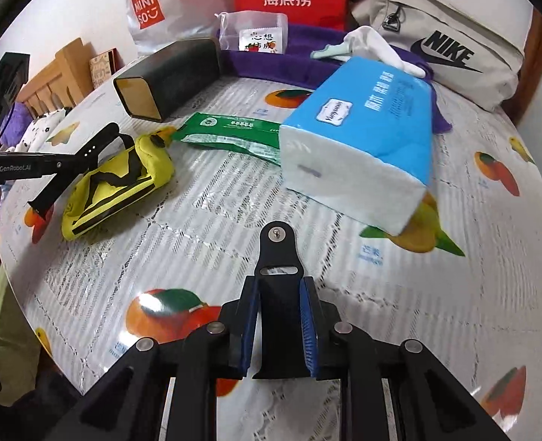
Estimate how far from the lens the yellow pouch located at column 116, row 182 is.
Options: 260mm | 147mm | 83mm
147mm
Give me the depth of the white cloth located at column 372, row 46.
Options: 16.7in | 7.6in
7.6in
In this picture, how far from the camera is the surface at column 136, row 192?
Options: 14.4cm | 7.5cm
14.4cm
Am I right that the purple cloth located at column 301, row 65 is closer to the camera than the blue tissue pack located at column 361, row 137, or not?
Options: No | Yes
No
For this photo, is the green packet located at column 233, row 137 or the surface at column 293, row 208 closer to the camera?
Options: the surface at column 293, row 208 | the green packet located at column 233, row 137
the surface at column 293, row 208
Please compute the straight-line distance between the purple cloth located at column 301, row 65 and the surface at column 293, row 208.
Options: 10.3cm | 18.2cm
18.2cm
